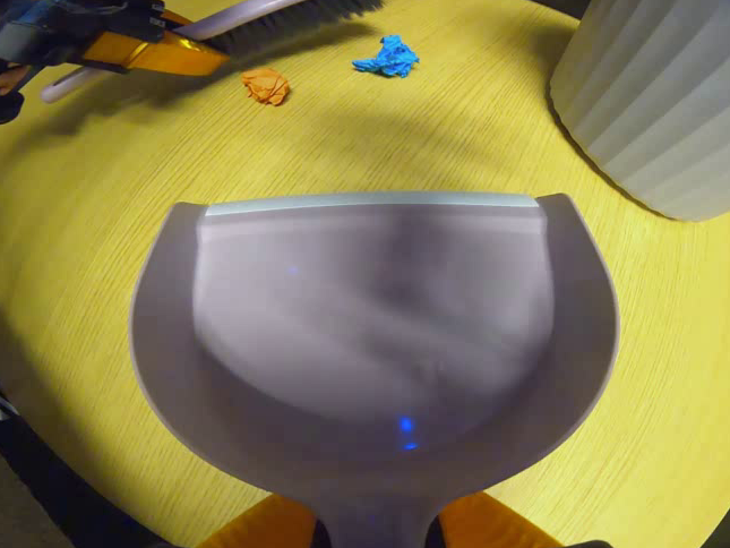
So how far away from us is pixel 471,354 in this picture (millimetres)? Answer in JSON.

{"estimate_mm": 157}

dist pixel 636,121 to the lilac plastic dustpan at 375,330 (millimetres)? Answer in JSON.

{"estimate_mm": 198}

Estimate the camera's range to pixel 119,276. [millimetres] Answer in JSON.

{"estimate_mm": 198}

Length of the straight line joining pixel 268,341 and pixel 97,228 (millimetres)? Answer in JSON.

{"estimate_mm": 175}

